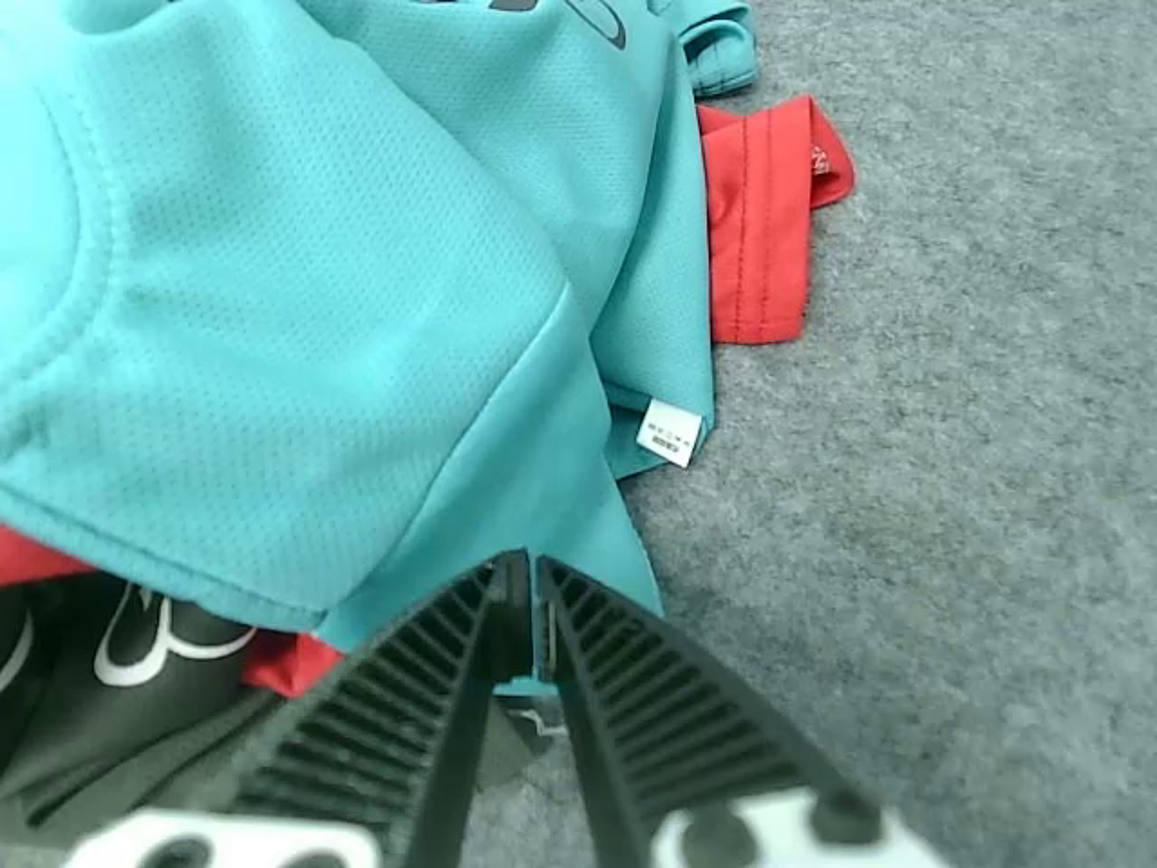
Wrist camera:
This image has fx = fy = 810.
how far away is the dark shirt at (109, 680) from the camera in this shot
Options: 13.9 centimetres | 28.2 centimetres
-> 13.9 centimetres
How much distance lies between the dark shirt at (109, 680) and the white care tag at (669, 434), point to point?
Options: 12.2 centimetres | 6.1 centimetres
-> 12.2 centimetres
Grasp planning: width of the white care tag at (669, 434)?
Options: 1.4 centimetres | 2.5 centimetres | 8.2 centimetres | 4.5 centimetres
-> 1.4 centimetres
